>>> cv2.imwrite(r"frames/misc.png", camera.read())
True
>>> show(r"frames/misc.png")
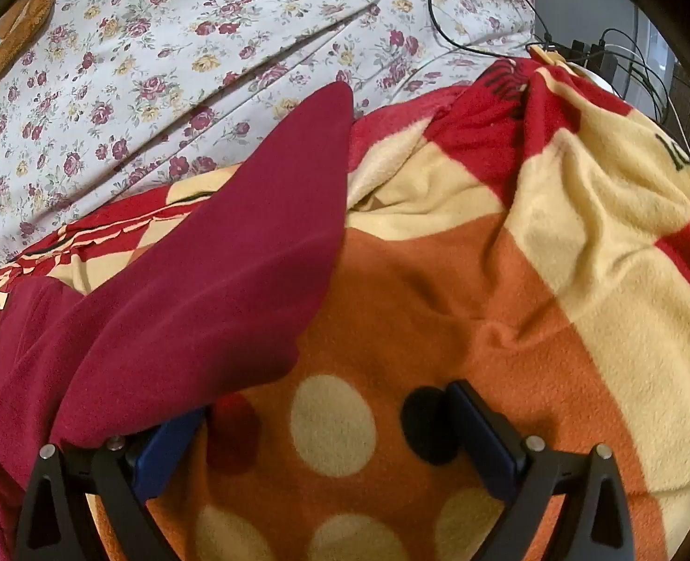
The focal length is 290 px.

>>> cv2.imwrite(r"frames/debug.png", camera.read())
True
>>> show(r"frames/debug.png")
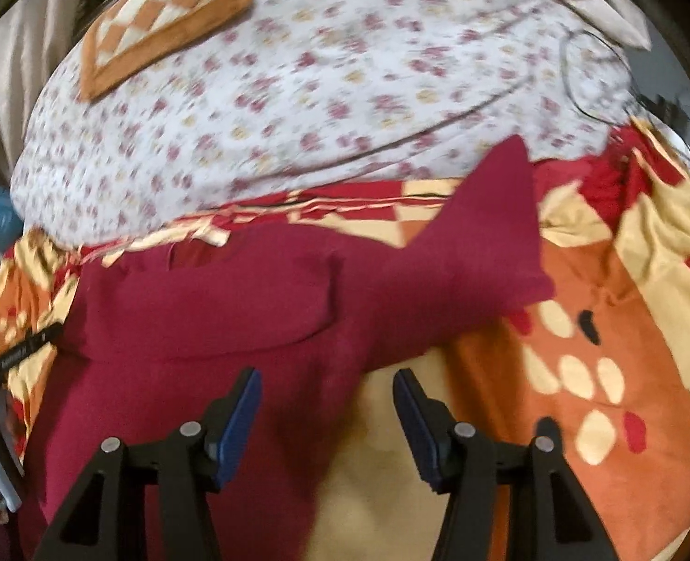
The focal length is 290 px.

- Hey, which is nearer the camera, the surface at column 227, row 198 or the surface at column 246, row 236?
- The surface at column 246, row 236 is closer to the camera.
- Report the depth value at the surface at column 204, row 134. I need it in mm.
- Its depth is about 348 millimeters.
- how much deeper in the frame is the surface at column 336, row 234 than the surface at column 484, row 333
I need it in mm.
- It's 95 millimeters deeper.
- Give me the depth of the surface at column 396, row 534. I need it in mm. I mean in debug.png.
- I'd say 101 millimeters.
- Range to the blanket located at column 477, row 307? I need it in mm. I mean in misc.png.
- Estimated at 130 millimeters.
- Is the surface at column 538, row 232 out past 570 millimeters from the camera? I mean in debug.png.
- No
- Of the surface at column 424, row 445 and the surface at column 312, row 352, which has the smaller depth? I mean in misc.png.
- Should be the surface at column 424, row 445.
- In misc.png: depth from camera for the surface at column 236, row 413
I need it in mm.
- Roughly 94 millimeters from the viewpoint.
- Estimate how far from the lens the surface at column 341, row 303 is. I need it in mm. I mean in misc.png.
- Estimated at 135 millimeters.
